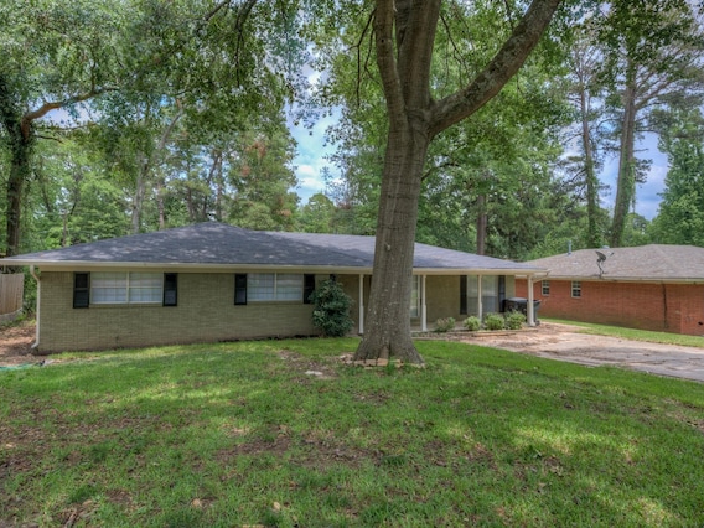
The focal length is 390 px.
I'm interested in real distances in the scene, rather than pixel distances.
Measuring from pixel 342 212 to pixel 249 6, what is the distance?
23960 mm

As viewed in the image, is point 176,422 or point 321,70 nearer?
point 176,422

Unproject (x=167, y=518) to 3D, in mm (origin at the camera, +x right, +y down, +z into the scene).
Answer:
(-1222, 1687, 2559)

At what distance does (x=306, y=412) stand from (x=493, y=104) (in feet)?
36.3

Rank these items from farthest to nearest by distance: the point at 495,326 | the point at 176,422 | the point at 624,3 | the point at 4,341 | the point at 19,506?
1. the point at 495,326
2. the point at 4,341
3. the point at 624,3
4. the point at 176,422
5. the point at 19,506

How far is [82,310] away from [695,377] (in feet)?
45.0

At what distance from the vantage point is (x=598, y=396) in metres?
5.64

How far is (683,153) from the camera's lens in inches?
1107

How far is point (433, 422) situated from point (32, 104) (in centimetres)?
1781

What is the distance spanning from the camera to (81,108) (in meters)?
14.7

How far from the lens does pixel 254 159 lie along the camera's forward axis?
28.7m

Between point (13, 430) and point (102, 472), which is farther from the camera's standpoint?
point (13, 430)

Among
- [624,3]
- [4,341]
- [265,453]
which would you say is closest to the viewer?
[265,453]

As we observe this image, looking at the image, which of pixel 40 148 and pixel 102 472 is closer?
pixel 102 472

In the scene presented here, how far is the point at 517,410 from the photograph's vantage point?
4.69 metres

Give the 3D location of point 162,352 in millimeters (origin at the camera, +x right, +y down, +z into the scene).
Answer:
(-4472, 2093, 9118)

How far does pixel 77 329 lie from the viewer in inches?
376

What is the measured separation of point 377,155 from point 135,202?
535 inches

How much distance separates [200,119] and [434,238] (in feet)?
67.4

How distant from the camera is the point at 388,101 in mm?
7028

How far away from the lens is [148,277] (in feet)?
33.8

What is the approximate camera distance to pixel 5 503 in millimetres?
2702

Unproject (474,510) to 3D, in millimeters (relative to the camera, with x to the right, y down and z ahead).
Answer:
(839, 1699, 2745)
